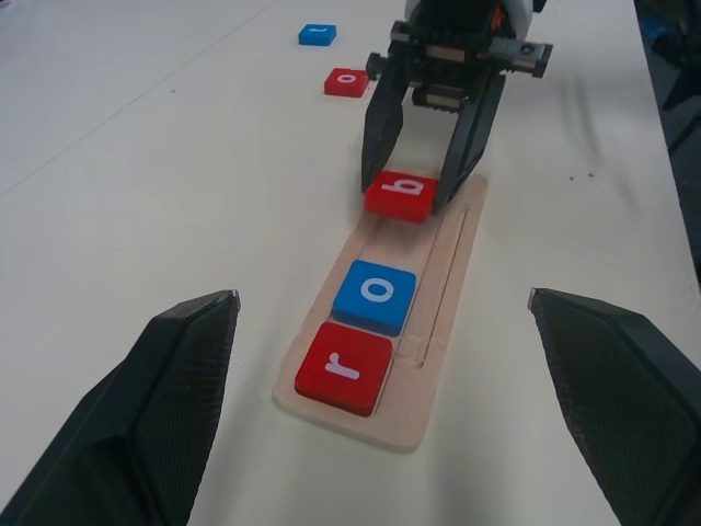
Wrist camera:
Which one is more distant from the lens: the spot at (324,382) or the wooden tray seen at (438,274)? wooden tray seen at (438,274)
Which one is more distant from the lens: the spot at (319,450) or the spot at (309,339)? spot at (309,339)
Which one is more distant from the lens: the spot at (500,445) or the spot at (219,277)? spot at (219,277)
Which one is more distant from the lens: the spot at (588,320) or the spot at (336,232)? spot at (336,232)
